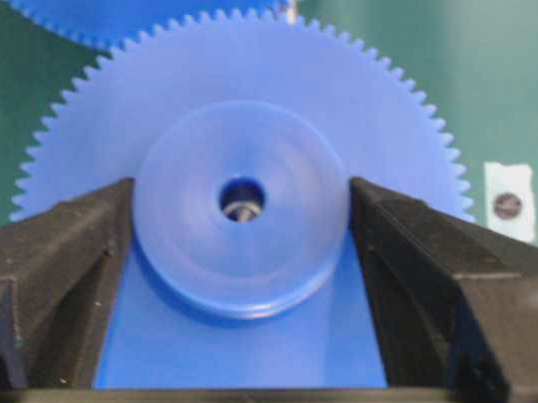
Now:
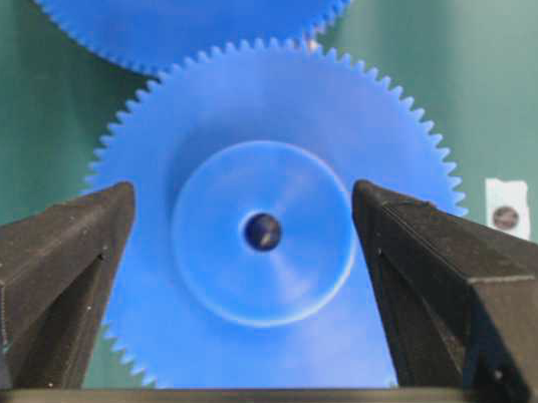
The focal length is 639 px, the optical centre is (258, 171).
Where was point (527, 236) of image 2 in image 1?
[531, 224]
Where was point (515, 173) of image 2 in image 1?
[518, 156]
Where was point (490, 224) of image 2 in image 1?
[490, 212]
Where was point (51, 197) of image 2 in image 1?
[8, 191]
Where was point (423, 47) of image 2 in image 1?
[414, 17]
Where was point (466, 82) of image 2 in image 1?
[463, 55]
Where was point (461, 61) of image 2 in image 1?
[457, 32]
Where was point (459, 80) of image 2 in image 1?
[455, 53]
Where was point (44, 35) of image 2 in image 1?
out of view
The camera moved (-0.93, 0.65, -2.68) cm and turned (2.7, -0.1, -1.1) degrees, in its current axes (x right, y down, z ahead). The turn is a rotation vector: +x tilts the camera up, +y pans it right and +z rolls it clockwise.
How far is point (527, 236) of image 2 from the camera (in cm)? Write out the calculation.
Same point in image 1: (531, 224)
Lens distortion: small
Corrected for the turn = (531, 224) rotated by (-2.7, 0.1, 1.1) degrees = (532, 260)
Shift in y = 260 - 236 = 24 px
Pixels from centre = 260 - 171 = 89 px
Depth = (focal length * move down - pixels from centre * move ahead) / shift = (639 * 0.65 - 89 * (-2.68)) / 24 = (415.35 - (-238.52)) / 24 = 653.87 / 24 = 27.2 cm
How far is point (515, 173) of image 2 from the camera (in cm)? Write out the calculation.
Same point in image 1: (518, 156)
Lens distortion: small
Corrected for the turn = (518, 156) rotated by (-2.7, 0.1, 1.1) degrees = (519, 191)
Shift in y = 191 - 173 = 18 px
Pixels from centre = 191 - 171 = 20 px
Depth = (focal length * move down - pixels from centre * move ahead) / shift = (639 * 0.65 - 20 * (-2.68)) / 18 = (415.35 - (-53.6)) / 18 = 468.95 / 18 = 26.1 cm
